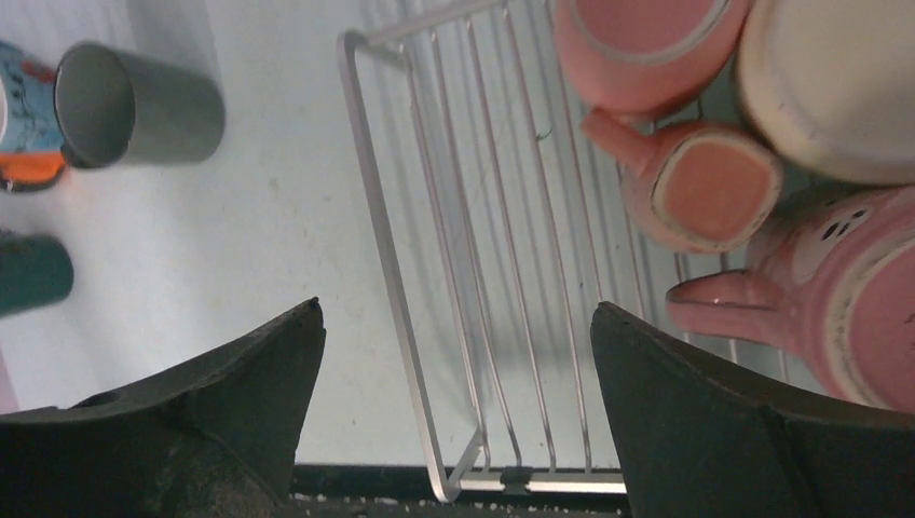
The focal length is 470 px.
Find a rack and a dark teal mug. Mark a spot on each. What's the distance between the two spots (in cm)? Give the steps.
Rack: pixel (496, 182), depth ≈ 34.0 cm
Dark teal mug: pixel (36, 267), depth ≈ 48.9 cm
Gap across the image ≈ 48.2 cm
Depth gap = 48.9 − 34.0 = 14.9 cm
Distance = √(gap across the image² + depth gap²) = √(48.2² + 14.9²) = 50.5 cm
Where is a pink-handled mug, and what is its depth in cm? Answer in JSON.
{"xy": [818, 301], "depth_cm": 15.3}
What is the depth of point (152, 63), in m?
0.363
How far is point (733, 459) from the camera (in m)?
0.072
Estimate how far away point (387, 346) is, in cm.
39.7
